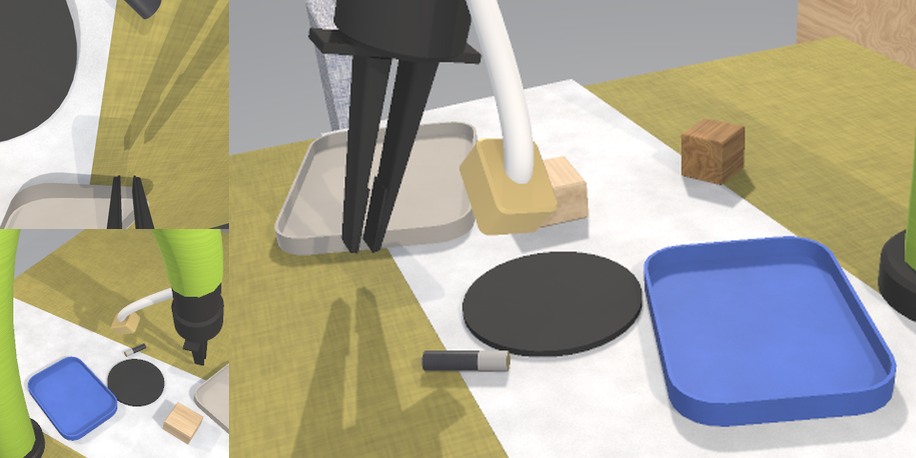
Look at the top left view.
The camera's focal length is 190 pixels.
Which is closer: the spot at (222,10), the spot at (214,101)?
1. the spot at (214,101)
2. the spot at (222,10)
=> 2. the spot at (222,10)
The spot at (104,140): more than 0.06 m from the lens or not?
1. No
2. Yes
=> 2. Yes
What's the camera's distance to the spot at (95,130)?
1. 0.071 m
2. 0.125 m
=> 2. 0.125 m
